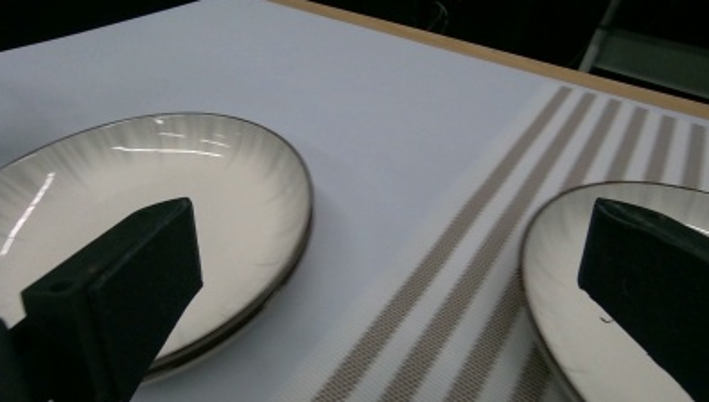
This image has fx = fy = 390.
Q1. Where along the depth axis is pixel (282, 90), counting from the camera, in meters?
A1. 0.373 meters

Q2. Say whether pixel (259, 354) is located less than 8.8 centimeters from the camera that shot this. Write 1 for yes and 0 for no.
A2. 0

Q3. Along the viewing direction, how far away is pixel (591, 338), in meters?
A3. 0.189 meters

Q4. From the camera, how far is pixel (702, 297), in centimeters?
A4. 6.4 centimeters

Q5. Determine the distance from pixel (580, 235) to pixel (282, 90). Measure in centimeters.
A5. 27.8 centimeters

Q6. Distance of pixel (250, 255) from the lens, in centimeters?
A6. 21.0 centimeters

